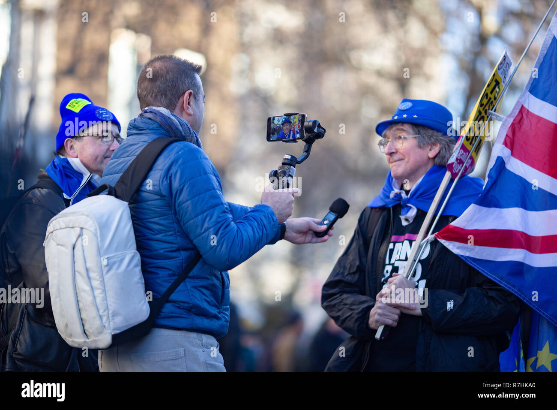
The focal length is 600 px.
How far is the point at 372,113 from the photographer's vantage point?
11.7m

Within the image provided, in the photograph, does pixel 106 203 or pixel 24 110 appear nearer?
pixel 106 203

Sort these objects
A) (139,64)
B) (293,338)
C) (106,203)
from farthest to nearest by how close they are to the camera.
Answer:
(139,64)
(293,338)
(106,203)

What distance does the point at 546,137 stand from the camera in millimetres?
3322

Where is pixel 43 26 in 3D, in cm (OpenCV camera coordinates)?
(-355, -269, 905)

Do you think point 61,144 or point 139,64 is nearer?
point 61,144

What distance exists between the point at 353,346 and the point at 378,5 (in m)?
9.65

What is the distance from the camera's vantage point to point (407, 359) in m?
3.27

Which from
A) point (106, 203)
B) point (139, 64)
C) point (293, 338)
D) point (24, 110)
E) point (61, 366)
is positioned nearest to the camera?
point (106, 203)

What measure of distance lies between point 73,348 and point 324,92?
958 cm

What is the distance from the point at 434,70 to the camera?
11.0 meters

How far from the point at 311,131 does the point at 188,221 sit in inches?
32.9

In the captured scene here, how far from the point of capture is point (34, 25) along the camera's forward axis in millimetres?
7832

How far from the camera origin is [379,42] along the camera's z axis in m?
11.6

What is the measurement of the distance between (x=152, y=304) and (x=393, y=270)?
4.97ft

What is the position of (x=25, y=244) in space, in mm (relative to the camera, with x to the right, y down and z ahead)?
(-1364, 214, 3240)

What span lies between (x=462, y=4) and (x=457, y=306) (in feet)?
29.4

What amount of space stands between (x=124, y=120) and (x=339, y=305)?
25.7 feet

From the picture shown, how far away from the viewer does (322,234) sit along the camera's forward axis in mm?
3154

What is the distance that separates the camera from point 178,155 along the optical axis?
2492 mm

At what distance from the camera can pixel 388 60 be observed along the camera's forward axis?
452 inches

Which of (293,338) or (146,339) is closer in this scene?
(146,339)

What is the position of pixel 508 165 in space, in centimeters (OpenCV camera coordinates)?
(130, -22, 339)
